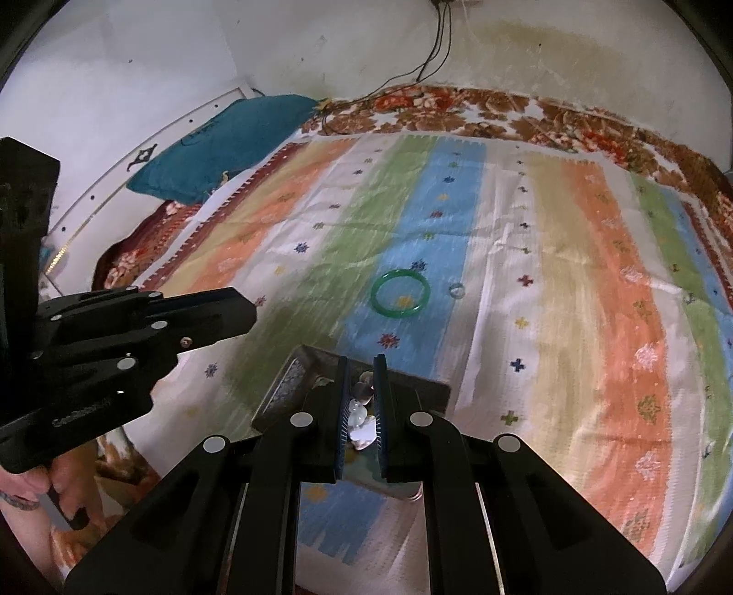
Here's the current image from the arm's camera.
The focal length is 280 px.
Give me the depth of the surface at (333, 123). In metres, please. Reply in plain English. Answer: About 0.806 meters.
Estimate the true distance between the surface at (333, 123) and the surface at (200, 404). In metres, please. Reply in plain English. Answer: Roughly 0.892 meters in a straight line.
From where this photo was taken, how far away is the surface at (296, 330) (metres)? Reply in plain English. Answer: Estimated at 0.333 meters.
